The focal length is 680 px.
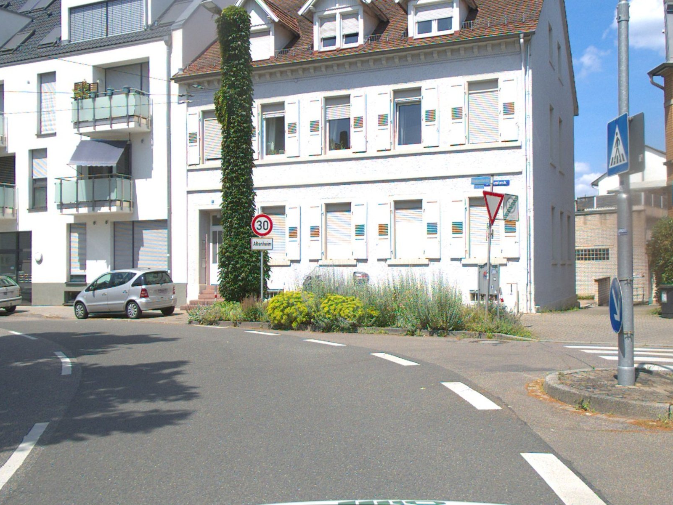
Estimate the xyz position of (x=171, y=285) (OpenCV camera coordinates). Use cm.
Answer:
(-557, 108, 2309)

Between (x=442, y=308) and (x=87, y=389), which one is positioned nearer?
(x=87, y=389)

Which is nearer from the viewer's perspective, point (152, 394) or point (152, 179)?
point (152, 394)

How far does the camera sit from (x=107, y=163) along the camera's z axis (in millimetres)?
26289

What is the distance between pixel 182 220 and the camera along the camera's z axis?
26.3 meters

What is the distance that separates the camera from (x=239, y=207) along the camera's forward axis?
19418 millimetres

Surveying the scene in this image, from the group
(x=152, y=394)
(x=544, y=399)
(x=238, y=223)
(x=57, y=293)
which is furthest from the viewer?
(x=57, y=293)

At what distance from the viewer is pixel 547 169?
23753 millimetres

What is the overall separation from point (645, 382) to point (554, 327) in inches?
382

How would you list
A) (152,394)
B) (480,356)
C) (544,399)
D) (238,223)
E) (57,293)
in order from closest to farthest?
1. (544,399)
2. (152,394)
3. (480,356)
4. (238,223)
5. (57,293)

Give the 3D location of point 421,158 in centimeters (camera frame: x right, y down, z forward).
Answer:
(283, -298, 2256)

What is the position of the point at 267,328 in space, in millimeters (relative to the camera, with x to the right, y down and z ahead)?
(-1752, 1834, 17332)

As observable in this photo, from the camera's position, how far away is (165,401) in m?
7.32

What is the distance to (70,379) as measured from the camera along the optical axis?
900 cm

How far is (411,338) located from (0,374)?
783 cm

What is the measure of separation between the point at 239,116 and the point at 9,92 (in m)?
16.0

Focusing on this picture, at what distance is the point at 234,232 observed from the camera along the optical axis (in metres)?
19.5

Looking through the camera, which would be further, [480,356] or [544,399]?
[480,356]

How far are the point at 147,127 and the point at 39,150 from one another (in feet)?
19.4

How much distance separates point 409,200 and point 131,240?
11757 mm

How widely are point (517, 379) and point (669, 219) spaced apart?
14.0 meters

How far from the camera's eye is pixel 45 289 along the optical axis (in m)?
29.2

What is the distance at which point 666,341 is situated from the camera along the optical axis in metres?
13.5
